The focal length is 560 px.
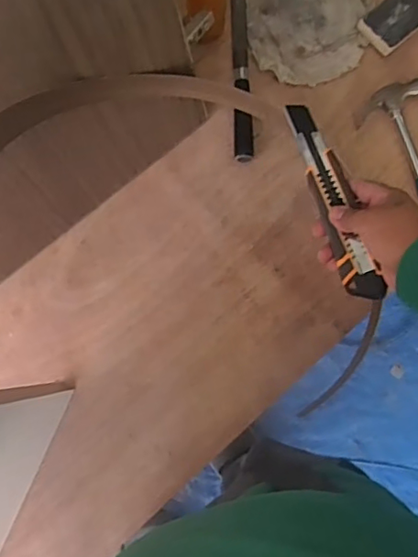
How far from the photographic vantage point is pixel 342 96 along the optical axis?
738mm

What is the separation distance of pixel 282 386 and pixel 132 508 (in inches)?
8.87

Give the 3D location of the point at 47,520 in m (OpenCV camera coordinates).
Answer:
(-0.187, 0.278, 0.660)

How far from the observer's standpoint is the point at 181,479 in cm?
67.5

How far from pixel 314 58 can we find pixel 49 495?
0.640m

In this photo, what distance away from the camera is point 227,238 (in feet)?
2.343

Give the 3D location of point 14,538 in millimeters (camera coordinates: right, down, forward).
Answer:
(-224, 297, 657)

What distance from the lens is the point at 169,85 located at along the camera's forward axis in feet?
2.043

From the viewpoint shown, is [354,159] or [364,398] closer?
[354,159]

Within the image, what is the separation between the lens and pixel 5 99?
0.501 m

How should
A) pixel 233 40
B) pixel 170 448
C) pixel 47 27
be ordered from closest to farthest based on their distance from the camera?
pixel 47 27 → pixel 170 448 → pixel 233 40

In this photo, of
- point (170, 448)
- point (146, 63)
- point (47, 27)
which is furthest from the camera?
point (170, 448)

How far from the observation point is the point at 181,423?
0.676m

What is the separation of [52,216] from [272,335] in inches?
11.96

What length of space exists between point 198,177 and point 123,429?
0.325m

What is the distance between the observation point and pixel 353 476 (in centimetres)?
49.0

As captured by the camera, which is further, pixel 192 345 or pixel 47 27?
pixel 192 345

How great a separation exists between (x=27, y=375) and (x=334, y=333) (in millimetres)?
374

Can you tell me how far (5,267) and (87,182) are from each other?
0.478 ft

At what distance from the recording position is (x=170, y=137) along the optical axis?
0.705 meters

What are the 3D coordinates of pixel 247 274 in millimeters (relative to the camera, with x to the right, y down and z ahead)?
(48, -6, 707)

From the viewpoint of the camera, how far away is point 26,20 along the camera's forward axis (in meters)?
0.456

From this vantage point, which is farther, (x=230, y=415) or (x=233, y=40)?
(x=233, y=40)
